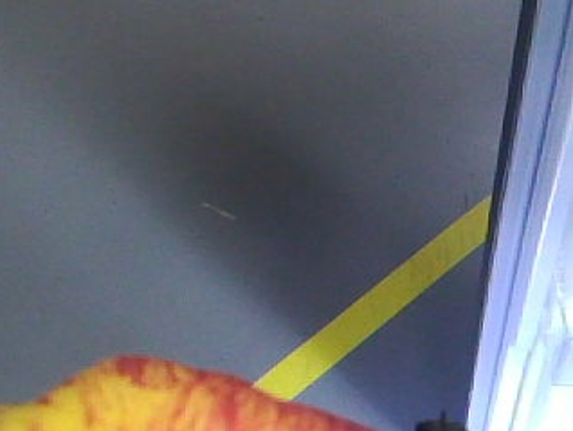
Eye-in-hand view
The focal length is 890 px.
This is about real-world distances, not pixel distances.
The segment joining the point at <127, 183> and the point at <154, 226> has a length of 11 cm.
The estimated depth of the point at <213, 309> from the camera is 132 cm.
The point at <384, 421> and the point at <343, 55> differ in depth, and the closer of them is the point at <384, 421>.
Relative to the camera, the point at <154, 226> sits at a depth of 142 cm.
The point at <127, 183> and the point at <552, 251> differ in depth, and the closer of them is the point at <552, 251>.
Going straight from the point at <384, 421> to the point at <316, 96> covers 64 cm.
